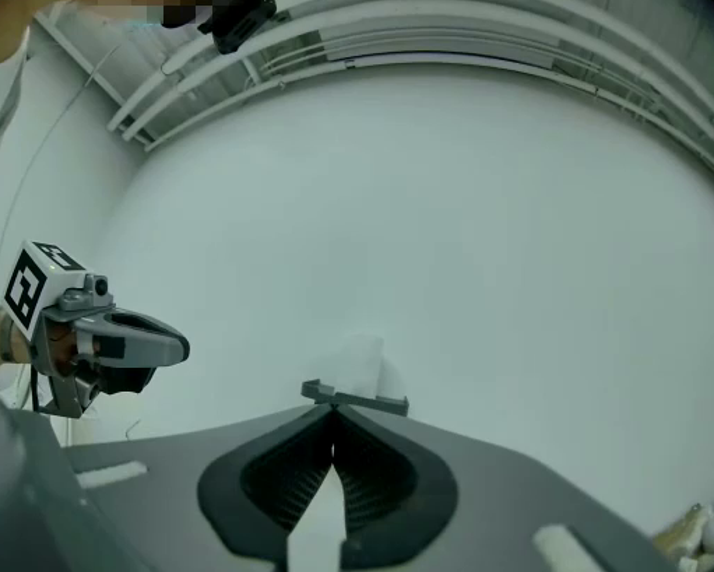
How long would a straight line from the surface at x=168, y=263 to the surface at x=506, y=343 be? Roughly is fine. Answer in a sentence.
Answer:
Measured point to point, the surface at x=168, y=263 and the surface at x=506, y=343 are 99 centimetres apart.
Say the depth of the surface at x=361, y=192. Roughly is fine. Tell me briefly.
Answer:
The depth at the surface at x=361, y=192 is 51 centimetres.
Let me know whether the surface at x=424, y=260 is farther from the camera than 24 centimetres. True or false?
Answer:
true
Depth of the surface at x=168, y=263 from the viewer? Roughly is fine. Answer in a sentence.
Answer:
The camera is separated from the surface at x=168, y=263 by 60 centimetres.
what is distance of the surface at x=350, y=167 to the camera
Roughly is fine. Answer in a sentence.
Answer:
The camera sees the surface at x=350, y=167 at a depth of 56 centimetres.
Tell me the distance from the camera to the surface at x=217, y=133. Roughly is fine. Answer in a sentence.
Answer:
In camera coordinates, the surface at x=217, y=133 has a depth of 97 centimetres.
What's the camera's distance to the surface at x=526, y=281? Roughly is fine. Answer in a sentence.
Answer:
Relative to the camera, the surface at x=526, y=281 sits at a depth of 34 centimetres.
